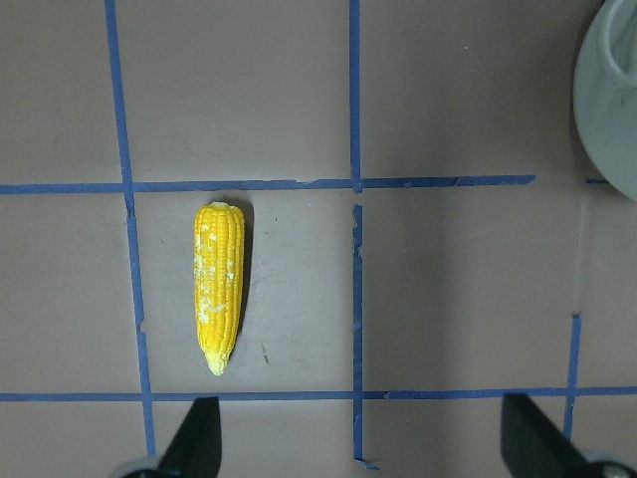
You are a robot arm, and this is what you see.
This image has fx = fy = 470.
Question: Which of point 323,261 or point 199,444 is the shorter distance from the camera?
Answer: point 199,444

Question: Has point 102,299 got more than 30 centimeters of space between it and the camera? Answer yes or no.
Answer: yes

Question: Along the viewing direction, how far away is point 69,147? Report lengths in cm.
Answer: 46.6

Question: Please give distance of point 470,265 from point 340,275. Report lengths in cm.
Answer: 13.6

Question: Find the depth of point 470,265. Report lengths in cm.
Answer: 48.9

